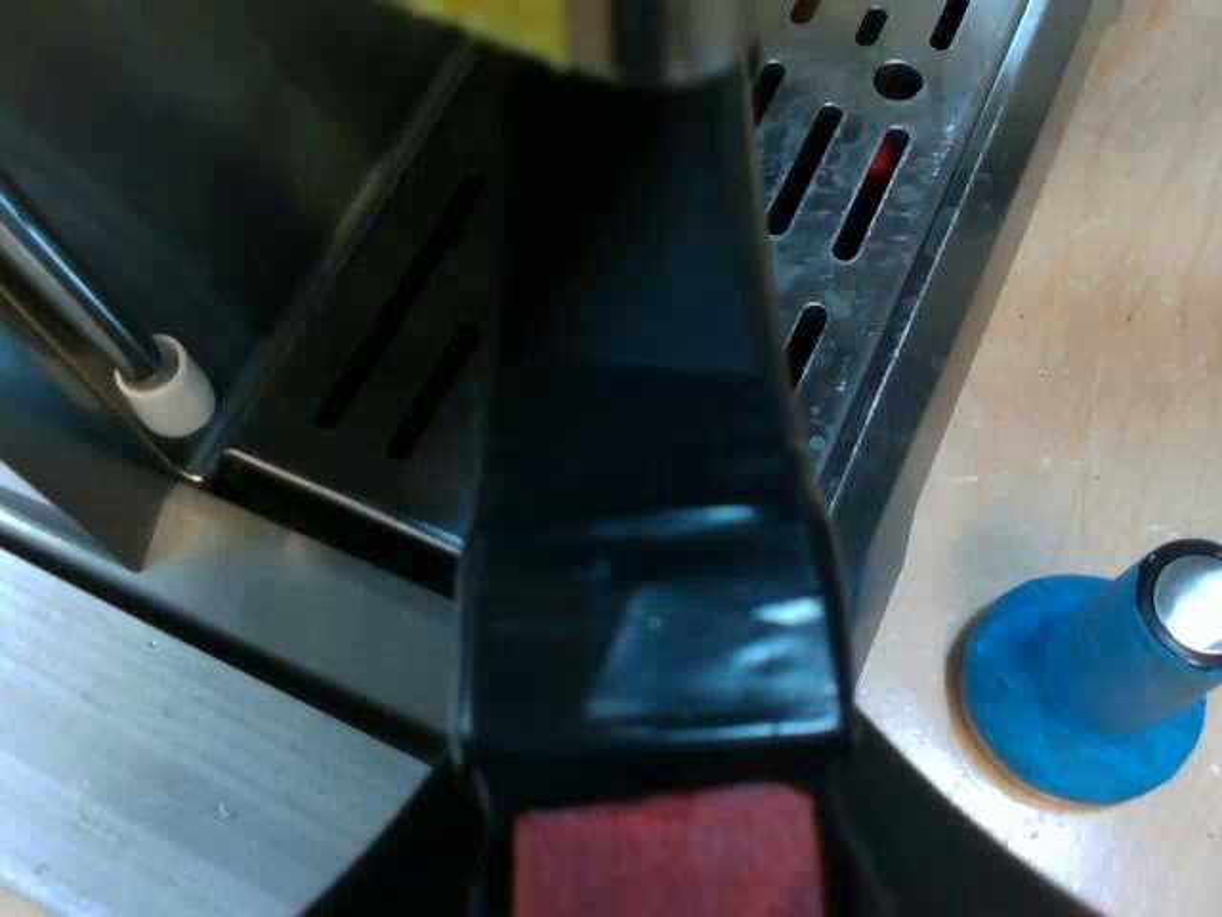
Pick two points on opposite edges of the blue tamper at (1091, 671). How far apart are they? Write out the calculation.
True span: about 4.9 cm
Edges: (1091, 577), (1091, 801)
Span in the image = 801 - 577 = 224 px
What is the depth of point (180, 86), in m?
0.192
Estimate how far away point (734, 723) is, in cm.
7.7
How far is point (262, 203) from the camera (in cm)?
22.3
